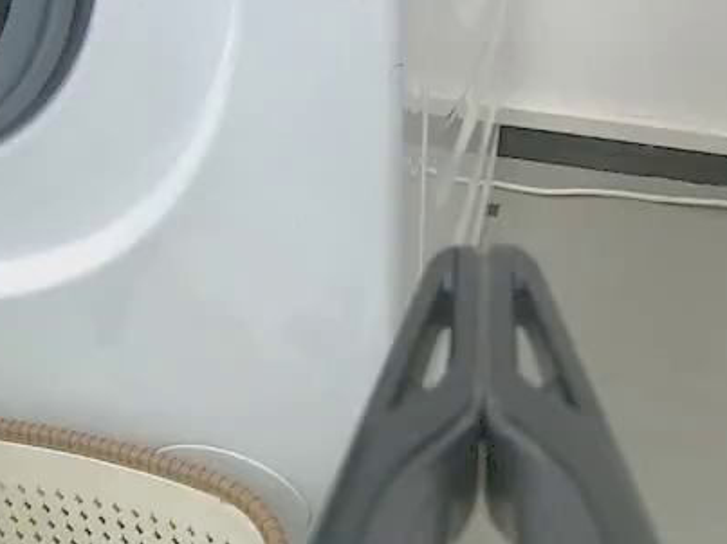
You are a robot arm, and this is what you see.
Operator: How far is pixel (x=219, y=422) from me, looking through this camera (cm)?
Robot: about 52.5 centimeters
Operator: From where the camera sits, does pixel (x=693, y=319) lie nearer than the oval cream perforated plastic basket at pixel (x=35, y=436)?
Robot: no
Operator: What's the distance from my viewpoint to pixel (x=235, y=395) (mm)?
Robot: about 504 millimeters
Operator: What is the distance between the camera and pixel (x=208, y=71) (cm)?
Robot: about 38.3 centimeters
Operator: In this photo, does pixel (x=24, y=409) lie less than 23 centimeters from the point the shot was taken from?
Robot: no
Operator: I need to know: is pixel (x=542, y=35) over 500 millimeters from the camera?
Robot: yes
